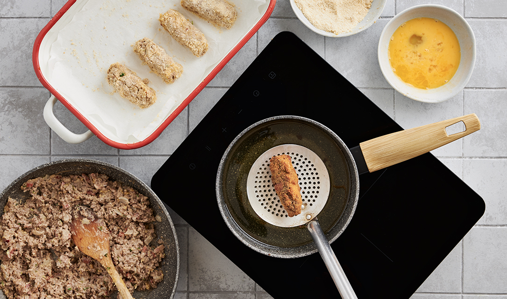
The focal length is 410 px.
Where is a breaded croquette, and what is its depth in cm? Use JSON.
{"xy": [286, 184], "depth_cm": 52.0}
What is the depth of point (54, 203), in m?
0.596
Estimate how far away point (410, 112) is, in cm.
65.7
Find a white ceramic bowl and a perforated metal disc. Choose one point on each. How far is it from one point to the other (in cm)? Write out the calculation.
White ceramic bowl: pixel (463, 45), depth: about 63.6 cm
Perforated metal disc: pixel (307, 185), depth: about 54.8 cm
Difference across the image: about 32.6 cm
Depth difference = 63.6 - 54.8 = 8.8 cm
Straight-line distance = sqrt(difference across the image^2 + depth difference^2) = sqrt(32.6^2 + 8.8^2) = 33.8 cm
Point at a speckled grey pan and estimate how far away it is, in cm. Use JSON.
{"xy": [242, 167], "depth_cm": 55.4}
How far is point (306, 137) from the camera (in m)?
0.551
